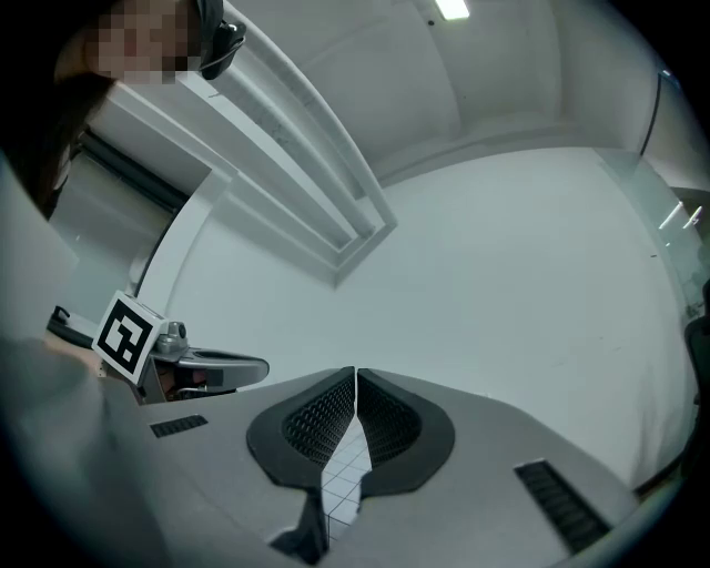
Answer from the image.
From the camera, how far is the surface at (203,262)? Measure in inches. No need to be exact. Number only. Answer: 22
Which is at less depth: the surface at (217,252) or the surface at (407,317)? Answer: surface at (217,252)
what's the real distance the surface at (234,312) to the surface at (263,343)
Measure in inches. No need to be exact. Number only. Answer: 8
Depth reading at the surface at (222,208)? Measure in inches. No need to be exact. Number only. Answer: 25
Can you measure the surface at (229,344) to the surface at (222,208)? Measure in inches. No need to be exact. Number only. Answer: 25
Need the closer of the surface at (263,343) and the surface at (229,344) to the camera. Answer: surface at (229,344)
